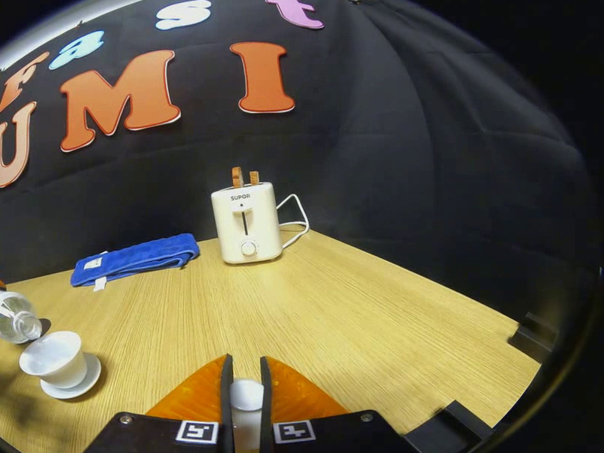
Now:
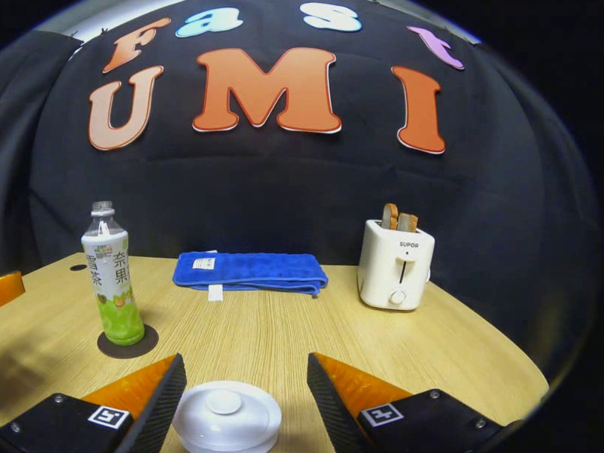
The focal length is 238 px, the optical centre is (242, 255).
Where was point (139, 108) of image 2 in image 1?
[21, 143]
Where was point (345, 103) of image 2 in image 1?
[183, 92]
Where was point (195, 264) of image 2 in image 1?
[86, 266]
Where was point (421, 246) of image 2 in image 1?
[254, 195]
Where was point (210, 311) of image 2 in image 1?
[91, 300]
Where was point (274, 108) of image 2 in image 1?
[121, 115]
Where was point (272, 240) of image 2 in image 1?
[147, 230]
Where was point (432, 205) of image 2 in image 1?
[293, 160]
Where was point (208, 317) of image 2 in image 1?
[88, 305]
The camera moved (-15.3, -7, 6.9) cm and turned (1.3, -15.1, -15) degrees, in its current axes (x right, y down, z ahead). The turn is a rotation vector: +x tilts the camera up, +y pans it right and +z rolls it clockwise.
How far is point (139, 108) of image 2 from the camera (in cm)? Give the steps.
In image 1: (21, 143)
Lens distortion: too large to triangulate
Depth ≈ 51.4 cm
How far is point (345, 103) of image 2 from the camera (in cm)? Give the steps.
In image 1: (183, 92)
Lens distortion: too large to triangulate
Depth ≈ 44.7 cm
